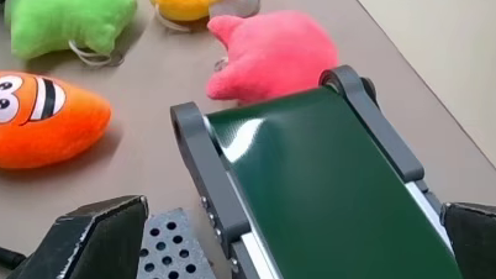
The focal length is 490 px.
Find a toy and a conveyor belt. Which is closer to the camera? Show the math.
Toy: at (22, 120), depth ≈ 29.8 cm
Conveyor belt: at (370, 273), depth ≈ 22.7 cm
Compare the depths: 22.7 < 29.8
Answer: conveyor belt
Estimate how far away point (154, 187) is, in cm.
33.1
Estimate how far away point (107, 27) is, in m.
0.388
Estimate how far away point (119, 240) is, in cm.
8.4
